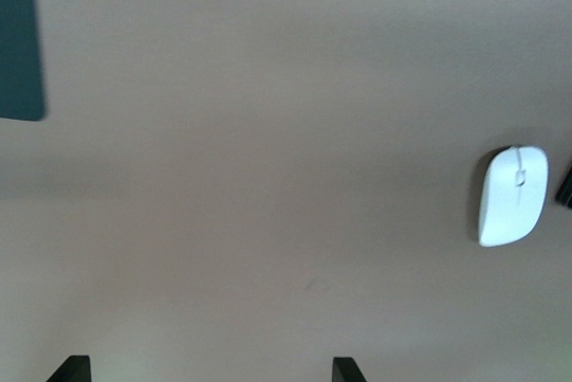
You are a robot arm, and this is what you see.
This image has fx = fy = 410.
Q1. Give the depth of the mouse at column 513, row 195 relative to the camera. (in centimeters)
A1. It's about 40.2cm away.

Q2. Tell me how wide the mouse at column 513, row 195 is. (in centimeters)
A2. roughly 6.4cm

